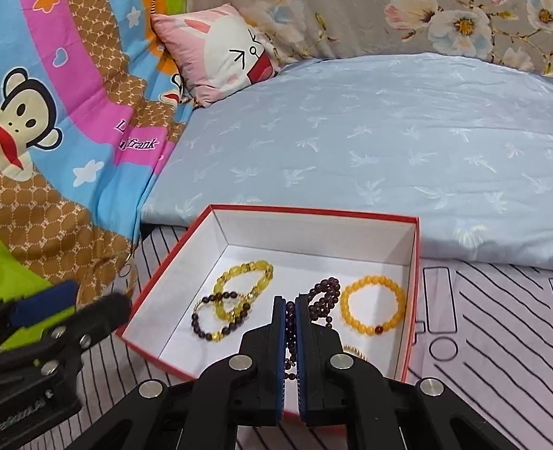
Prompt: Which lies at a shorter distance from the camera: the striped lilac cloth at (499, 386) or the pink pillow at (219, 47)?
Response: The striped lilac cloth.

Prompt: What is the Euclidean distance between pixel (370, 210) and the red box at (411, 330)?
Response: 0.168 metres.

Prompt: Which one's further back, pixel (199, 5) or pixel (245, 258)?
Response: Pixel (199, 5).

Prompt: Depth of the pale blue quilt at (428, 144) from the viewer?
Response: 0.387 metres.

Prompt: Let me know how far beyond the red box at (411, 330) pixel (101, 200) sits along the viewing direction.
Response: 0.273 metres.

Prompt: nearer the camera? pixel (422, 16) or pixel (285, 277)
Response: Pixel (285, 277).

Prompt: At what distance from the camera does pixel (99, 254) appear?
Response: 0.418 metres.

